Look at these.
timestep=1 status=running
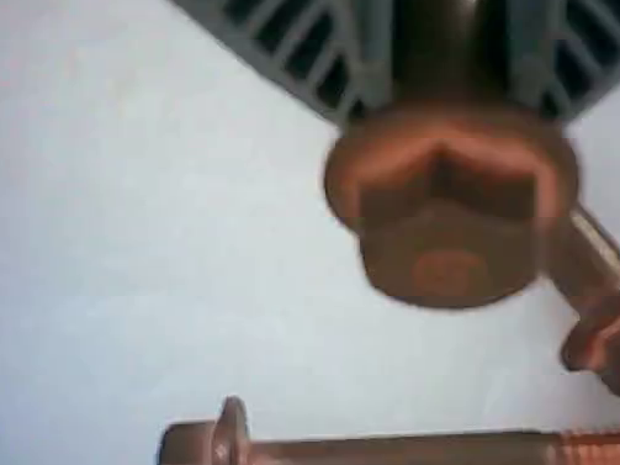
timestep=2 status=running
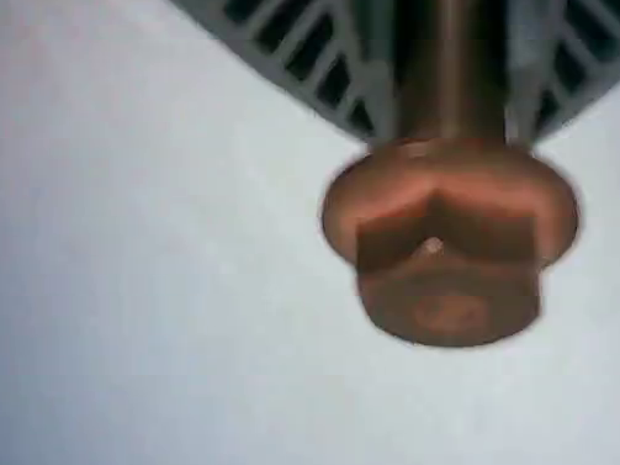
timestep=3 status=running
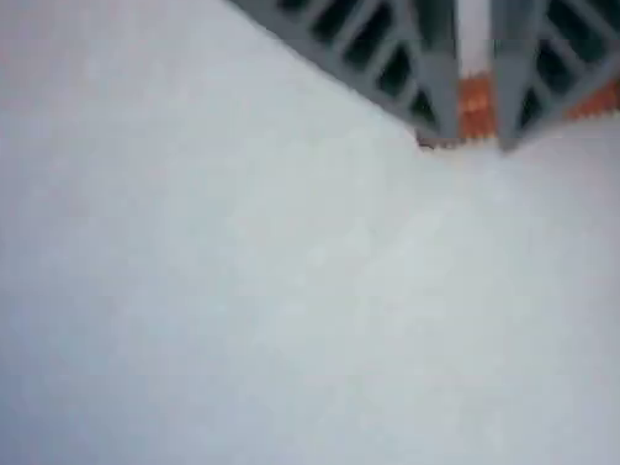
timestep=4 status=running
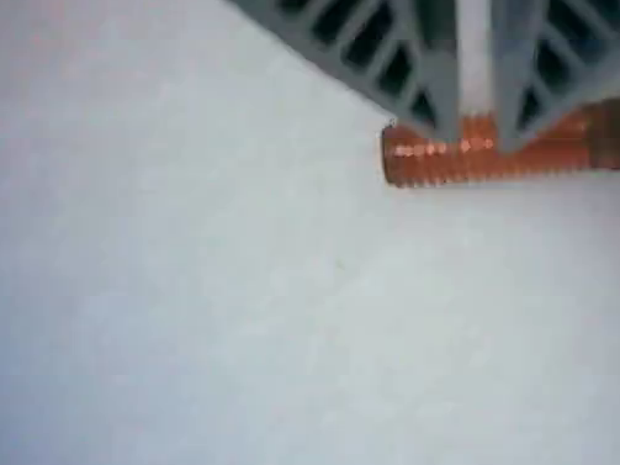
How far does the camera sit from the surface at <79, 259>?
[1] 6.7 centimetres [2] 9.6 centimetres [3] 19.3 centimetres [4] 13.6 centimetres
3
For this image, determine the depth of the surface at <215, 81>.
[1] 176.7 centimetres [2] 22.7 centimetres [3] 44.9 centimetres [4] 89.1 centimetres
2
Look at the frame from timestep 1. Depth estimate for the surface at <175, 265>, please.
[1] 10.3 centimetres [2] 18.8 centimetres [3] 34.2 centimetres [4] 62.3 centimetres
2
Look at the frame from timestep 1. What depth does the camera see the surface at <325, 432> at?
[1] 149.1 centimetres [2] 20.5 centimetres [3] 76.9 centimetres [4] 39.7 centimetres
2
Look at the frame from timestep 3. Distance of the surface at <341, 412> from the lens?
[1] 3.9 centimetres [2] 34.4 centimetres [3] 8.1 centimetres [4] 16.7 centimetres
4
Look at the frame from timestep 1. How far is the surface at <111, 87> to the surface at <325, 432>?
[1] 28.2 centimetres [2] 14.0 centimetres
2
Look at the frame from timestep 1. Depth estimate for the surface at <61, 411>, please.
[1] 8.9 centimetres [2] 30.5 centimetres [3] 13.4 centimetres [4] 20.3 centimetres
4
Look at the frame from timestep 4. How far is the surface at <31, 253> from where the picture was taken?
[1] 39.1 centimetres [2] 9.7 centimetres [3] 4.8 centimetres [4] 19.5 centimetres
4
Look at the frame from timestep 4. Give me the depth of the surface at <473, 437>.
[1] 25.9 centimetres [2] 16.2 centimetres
2
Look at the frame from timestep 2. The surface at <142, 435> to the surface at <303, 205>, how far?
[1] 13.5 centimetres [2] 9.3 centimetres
1
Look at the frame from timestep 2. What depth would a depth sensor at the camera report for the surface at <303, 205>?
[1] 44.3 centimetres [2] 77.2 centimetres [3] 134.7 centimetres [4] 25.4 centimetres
4
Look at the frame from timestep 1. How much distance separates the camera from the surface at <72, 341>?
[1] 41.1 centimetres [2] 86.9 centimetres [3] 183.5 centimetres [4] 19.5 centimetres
4
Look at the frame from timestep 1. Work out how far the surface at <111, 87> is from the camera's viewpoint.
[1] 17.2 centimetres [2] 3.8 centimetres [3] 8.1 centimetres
1
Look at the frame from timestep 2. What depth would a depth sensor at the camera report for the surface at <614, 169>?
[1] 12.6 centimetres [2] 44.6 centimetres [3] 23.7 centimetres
3
